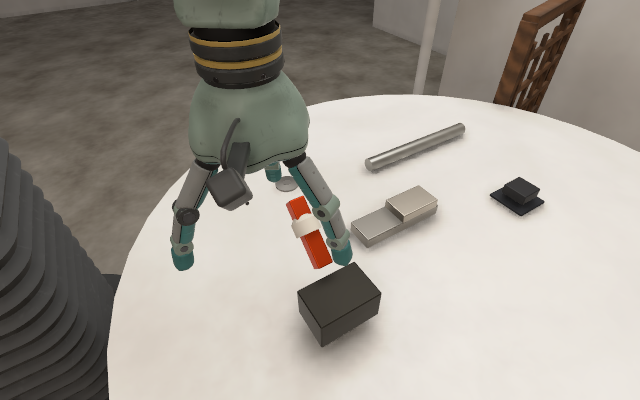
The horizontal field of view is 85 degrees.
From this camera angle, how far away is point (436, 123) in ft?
2.931

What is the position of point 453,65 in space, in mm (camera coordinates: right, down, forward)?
(661, -666, 1723)

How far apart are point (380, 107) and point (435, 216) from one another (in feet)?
1.420

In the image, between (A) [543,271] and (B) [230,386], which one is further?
(A) [543,271]

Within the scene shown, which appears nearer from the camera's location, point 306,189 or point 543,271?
point 306,189

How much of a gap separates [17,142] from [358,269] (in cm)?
272.5

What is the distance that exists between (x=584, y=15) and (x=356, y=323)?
1390 millimetres

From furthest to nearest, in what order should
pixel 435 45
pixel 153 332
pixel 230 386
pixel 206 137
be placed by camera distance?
pixel 435 45 → pixel 153 332 → pixel 230 386 → pixel 206 137

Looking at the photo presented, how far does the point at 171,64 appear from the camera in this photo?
10.584 ft

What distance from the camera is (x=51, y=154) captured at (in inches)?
84.21

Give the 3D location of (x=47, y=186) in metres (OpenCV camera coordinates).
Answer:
(-1.492, -0.074, 1.905)

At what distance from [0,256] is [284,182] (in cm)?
48.1

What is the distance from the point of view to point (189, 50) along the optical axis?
3.503 meters

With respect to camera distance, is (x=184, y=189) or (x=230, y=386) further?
(x=230, y=386)

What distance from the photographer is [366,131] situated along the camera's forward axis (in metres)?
0.869

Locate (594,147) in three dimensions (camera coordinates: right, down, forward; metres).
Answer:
(0.633, -0.121, 0.802)

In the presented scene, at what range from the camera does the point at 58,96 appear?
275.0cm

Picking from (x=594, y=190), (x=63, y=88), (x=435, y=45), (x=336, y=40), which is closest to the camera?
(x=594, y=190)

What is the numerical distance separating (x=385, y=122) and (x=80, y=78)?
3196 mm

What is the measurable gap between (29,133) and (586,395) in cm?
304.2

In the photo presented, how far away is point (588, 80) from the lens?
1.254 meters

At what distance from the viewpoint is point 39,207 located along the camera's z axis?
2.498ft

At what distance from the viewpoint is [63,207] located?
5.826 feet
